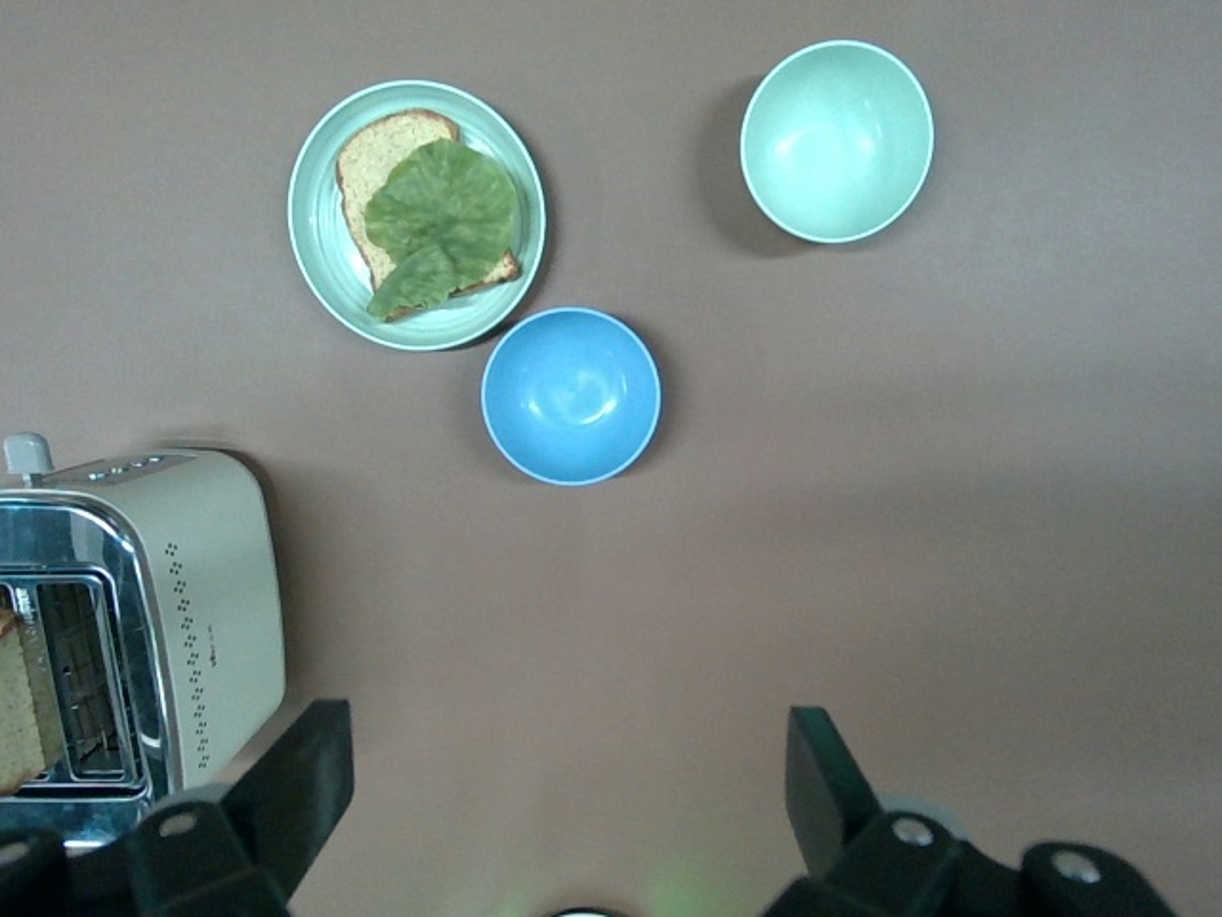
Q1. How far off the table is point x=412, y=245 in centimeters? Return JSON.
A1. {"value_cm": 2.9}

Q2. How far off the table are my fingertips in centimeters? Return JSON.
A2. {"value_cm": 46.0}

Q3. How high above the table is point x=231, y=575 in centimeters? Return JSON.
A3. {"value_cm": 8.5}

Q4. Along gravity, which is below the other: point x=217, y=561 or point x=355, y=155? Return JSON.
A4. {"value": "point x=355, y=155"}

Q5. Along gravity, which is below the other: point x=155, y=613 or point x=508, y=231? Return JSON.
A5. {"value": "point x=508, y=231"}

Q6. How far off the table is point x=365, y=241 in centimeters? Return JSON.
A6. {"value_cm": 2.6}

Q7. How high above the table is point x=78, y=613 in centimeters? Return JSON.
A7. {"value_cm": 16.4}

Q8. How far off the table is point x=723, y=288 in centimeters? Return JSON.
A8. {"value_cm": 0.0}

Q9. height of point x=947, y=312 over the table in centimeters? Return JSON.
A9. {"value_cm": 0.0}

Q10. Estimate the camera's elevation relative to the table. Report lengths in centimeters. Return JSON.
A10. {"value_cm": 60.9}

